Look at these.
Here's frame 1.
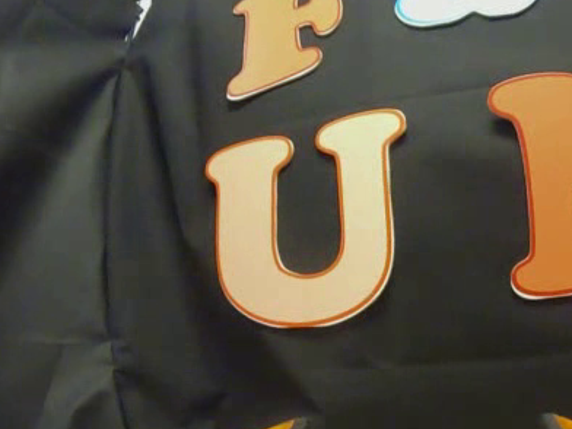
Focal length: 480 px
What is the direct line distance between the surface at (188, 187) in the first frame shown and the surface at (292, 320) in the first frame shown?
372 mm
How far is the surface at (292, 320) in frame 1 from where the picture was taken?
628 mm
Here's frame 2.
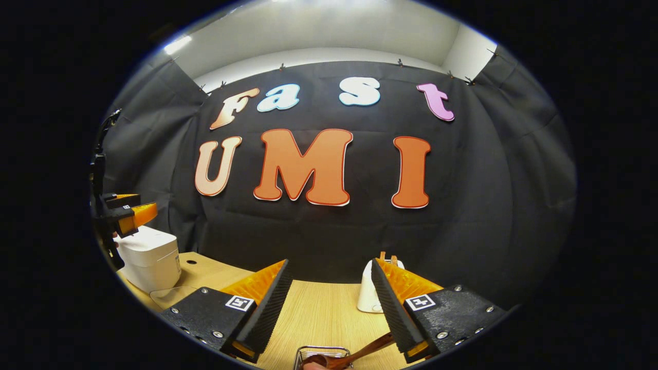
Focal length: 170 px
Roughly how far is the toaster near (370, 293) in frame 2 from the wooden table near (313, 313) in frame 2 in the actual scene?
201 mm
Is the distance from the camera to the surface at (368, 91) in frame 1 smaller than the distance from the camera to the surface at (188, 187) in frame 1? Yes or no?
yes
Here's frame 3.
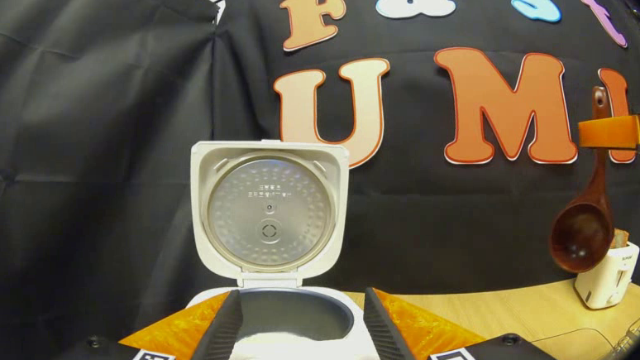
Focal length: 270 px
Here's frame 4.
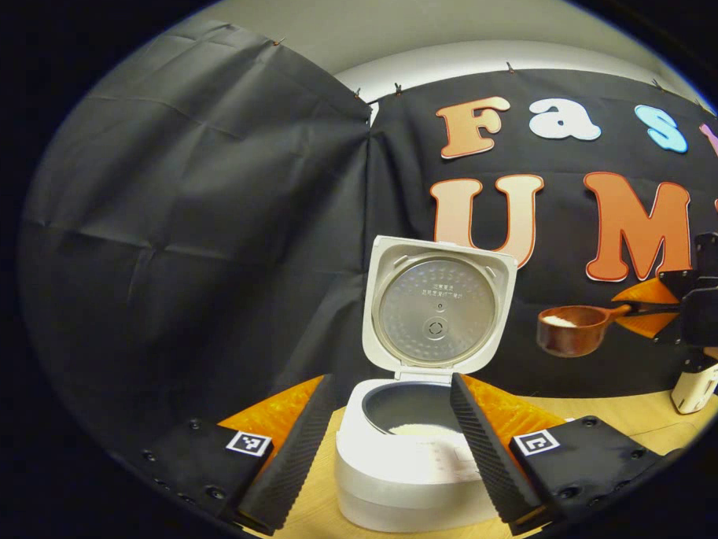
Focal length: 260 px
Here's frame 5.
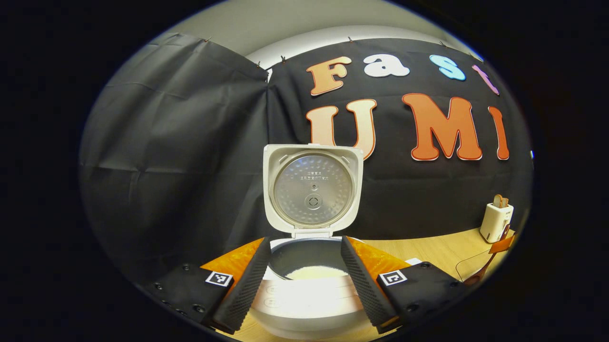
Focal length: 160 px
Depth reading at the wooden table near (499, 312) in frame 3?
459 mm
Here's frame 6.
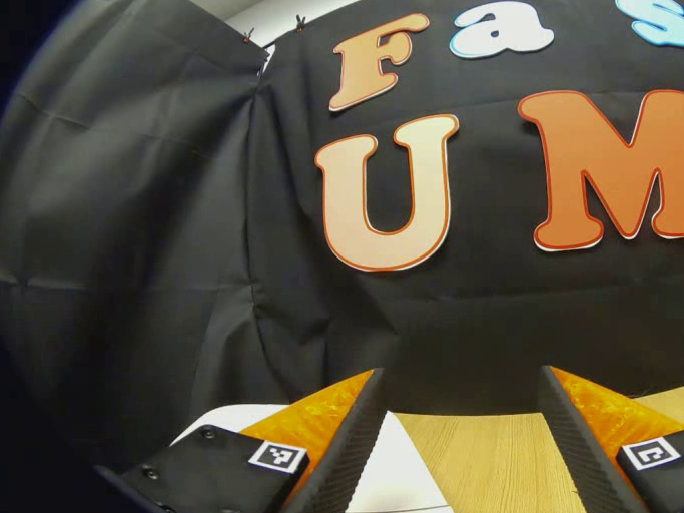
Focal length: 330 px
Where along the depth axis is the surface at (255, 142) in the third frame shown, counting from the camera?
385 mm
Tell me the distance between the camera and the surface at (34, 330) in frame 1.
713 mm
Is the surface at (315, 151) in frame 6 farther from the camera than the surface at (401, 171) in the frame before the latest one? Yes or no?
yes
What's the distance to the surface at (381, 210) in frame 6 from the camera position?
631 mm
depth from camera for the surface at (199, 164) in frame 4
501 mm
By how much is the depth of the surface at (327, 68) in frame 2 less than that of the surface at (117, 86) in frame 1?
395 mm
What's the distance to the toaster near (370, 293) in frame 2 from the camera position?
369 mm
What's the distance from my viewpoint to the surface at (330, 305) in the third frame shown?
371 mm
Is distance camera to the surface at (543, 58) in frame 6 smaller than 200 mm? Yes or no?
no
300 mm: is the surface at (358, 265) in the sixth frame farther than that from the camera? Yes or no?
yes
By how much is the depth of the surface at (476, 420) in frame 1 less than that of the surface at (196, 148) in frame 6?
309 mm
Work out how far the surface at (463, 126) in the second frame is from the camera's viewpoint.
583 mm
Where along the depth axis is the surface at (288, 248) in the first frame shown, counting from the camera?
681 mm
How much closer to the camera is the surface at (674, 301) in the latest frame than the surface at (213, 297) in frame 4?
224 mm
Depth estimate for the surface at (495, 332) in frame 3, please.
374 mm
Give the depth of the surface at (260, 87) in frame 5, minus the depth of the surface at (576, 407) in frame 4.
568 mm
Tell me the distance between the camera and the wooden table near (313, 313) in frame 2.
378 mm
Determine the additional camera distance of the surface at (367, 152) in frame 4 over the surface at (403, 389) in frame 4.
659 mm
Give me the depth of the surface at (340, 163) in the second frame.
605 mm
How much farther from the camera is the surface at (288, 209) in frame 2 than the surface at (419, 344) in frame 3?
531 mm
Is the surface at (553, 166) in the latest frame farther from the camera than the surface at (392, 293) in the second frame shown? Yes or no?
yes
